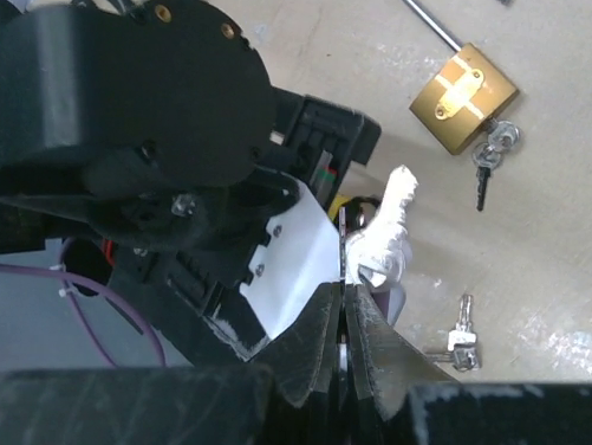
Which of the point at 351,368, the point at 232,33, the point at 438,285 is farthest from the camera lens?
the point at 438,285

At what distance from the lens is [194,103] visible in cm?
14.3

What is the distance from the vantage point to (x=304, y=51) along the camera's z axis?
0.398 metres

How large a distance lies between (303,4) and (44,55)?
30.9cm

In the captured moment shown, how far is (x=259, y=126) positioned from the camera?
0.527 ft

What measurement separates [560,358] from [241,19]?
353 mm

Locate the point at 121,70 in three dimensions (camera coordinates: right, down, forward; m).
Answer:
(-0.042, -0.037, 0.129)

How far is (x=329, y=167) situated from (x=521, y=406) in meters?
0.220

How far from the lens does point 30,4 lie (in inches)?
26.18

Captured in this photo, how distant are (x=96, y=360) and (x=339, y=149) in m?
0.434

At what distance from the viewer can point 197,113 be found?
5.68 inches

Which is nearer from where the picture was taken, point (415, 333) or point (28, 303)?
point (415, 333)

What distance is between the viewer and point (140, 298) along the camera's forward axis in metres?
0.518

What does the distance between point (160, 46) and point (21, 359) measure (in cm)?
63.3

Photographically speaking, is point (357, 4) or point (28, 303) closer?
point (357, 4)

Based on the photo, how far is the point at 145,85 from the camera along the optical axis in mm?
133

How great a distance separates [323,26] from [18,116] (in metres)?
0.293

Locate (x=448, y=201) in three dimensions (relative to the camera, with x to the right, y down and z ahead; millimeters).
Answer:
(103, -14, 337)

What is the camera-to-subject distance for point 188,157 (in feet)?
0.465

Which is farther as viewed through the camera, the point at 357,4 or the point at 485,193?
the point at 357,4

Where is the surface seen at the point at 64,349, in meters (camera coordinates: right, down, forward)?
(-0.255, 0.141, 0.602)

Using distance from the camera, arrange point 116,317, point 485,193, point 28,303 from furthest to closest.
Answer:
point 28,303
point 116,317
point 485,193

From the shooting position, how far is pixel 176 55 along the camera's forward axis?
140mm
